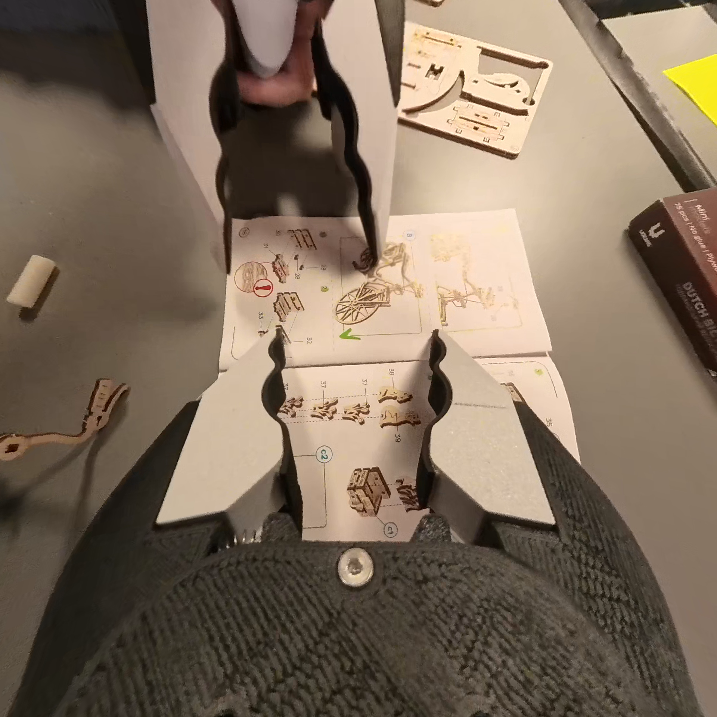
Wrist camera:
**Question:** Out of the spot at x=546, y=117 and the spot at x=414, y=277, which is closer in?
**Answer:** spot at x=414, y=277

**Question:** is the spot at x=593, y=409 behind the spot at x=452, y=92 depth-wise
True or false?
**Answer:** False

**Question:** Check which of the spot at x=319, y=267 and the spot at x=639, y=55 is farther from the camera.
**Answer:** spot at x=639, y=55

